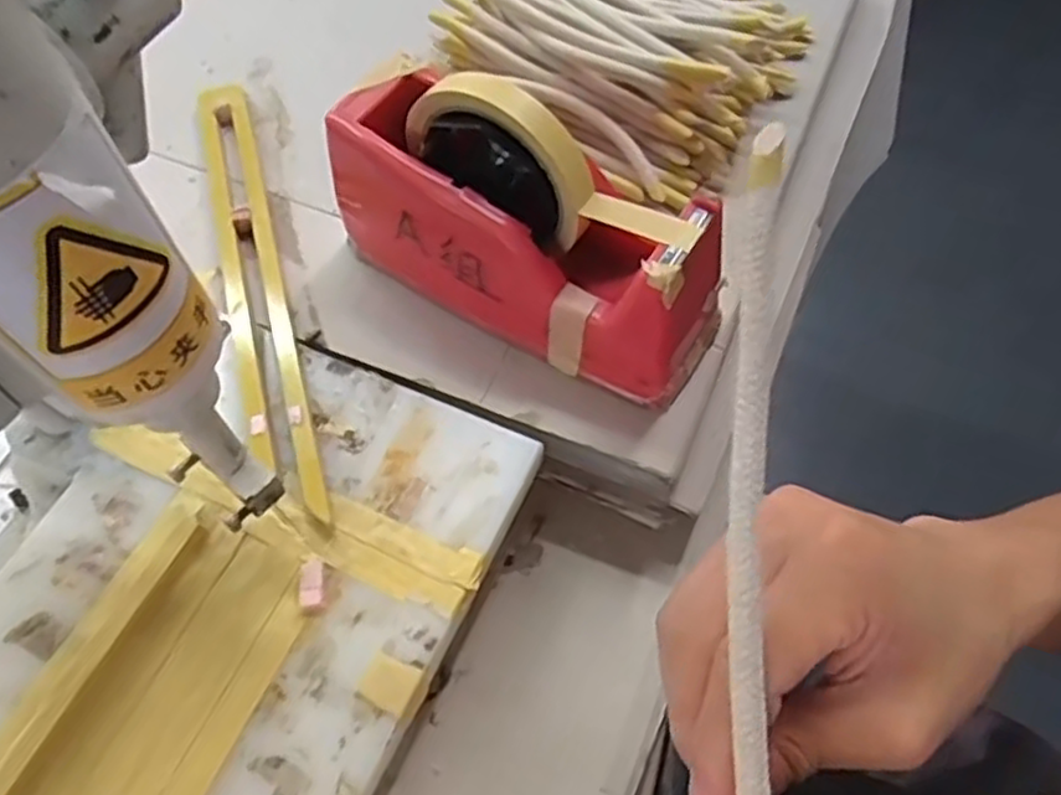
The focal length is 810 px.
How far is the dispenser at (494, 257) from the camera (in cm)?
39.6
